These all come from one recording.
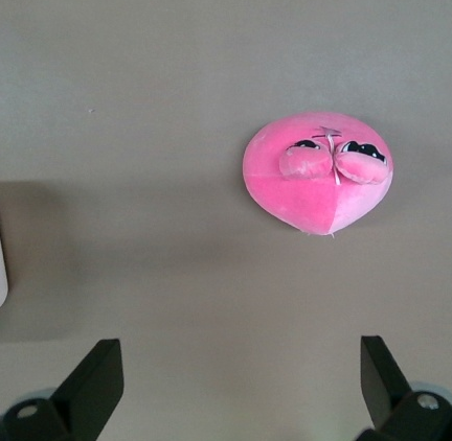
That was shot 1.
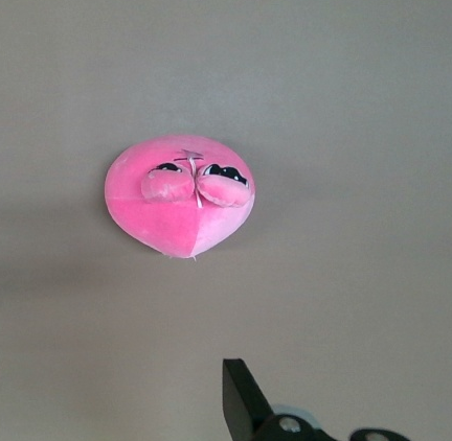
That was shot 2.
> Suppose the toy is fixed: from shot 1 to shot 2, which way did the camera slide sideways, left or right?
right
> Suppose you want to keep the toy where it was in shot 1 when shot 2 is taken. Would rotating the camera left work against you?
no
